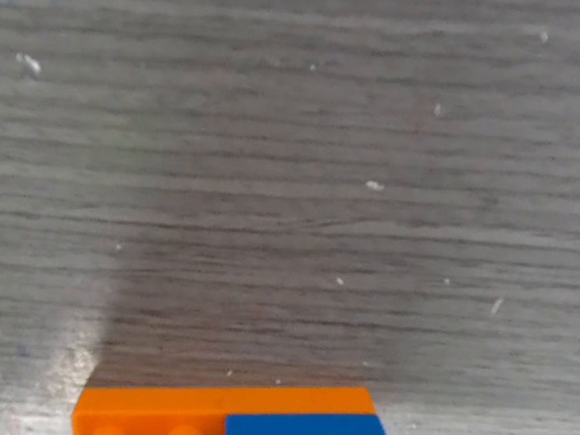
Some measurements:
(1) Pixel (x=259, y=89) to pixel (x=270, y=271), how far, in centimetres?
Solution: Just about 3.3 cm.
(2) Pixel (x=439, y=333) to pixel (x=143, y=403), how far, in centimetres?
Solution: Just about 6.3 cm.
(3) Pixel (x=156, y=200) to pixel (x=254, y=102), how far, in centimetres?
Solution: Just about 2.6 cm.
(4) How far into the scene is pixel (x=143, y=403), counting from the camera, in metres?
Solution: Roughly 0.104 m.
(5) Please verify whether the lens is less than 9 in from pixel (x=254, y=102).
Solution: Yes.
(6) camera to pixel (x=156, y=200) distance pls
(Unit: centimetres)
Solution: It's 10.4 cm away.
